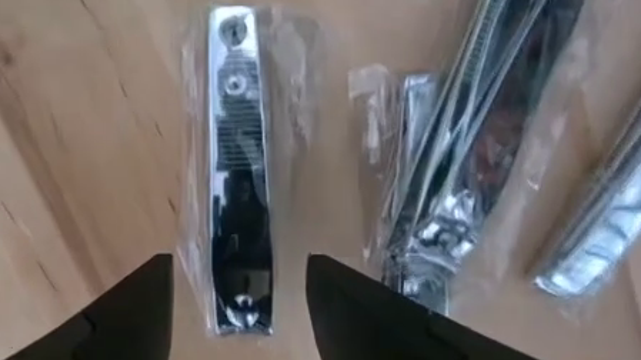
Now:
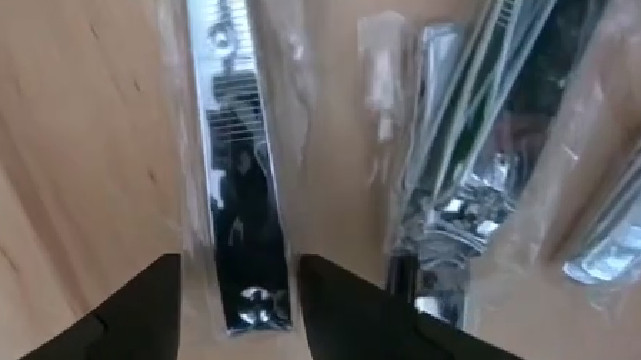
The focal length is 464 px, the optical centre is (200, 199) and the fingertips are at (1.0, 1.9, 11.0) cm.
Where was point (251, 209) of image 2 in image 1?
[248, 227]
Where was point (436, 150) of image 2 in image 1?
[416, 183]
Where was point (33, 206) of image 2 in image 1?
[70, 232]
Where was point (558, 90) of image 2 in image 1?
[519, 131]
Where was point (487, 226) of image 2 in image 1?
[460, 249]
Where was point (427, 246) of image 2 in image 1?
[410, 266]
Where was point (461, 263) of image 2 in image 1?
[439, 281]
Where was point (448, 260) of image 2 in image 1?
[428, 279]
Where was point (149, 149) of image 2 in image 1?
[169, 183]
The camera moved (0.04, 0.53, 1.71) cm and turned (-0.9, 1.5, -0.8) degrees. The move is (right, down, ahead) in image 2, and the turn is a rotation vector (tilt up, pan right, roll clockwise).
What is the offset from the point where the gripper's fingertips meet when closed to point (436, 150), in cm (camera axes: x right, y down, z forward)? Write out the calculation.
Same point in image 1: (416, 183)
Lens distortion: small
Without the rotation = (416, 183) rotated by (0.9, -1.5, 0.8) degrees = (402, 179)
Disparity in x = 402 − 436 = -34 px
Pixels from centre = 402 − 200 = 202 px
Depth = (focal length × move right − pixels from centre × move ahead) ÷ disparity = (464 × 0.04 − 202 × 1.71) ÷ (-34) = (18.56 − 345.42) ÷ (-34) = -326.86 ÷ (-34) = 9.6 cm
Right of the camera = (x − centre x) × depth ÷ focal length = (436 − 200) × 9.6 ÷ 464 = 4.9 cm
Down from the camera = (y − centre y) × depth ÷ focal length = (150 − 199) × 9.6 ÷ 464 = -1.0 cm
Offset = (right, down, depth) − fingertips = (4.9, -1.0, 9.6) − (1.0, 1.9, 11.0) = (3.9, -2.9, -1.4) cm
Between the fingers? no
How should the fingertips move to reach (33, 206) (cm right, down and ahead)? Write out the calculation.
Same point in image 1: (70, 232)
Lens distortion: small
Without the rotation = (70, 232) rotated by (0.9, -1.5, 0.8) degrees = (57, 223)
Disparity in x = 57 − 33 = 24 px
Pixels from centre = 57 − 200 = -143 px
Depth = (focal length × move right − pixels from centre × move ahead) ÷ disparity = (464 × 0.04 − (-143) × 1.71) ÷ 24 = (18.56 − (-244.53)) ÷ 24 = 263.09 ÷ 24 = 11.0 cm
Right of the camera = (x − centre x) × depth ÷ focal length = (33 − 200) × 11.0 ÷ 464 = -4.0 cm
Down from the camera = (y − centre y) × depth ÷ focal length = (206 − 199) × 11.0 ÷ 464 = 0.2 cm
Offset = (right, down, depth) − fingertips = (-4.0, 0.2, 11.0) − (1.0, 1.9, 11.0) = (-5.0, -1.7, 0.0) cm
Between the fingers? maybe
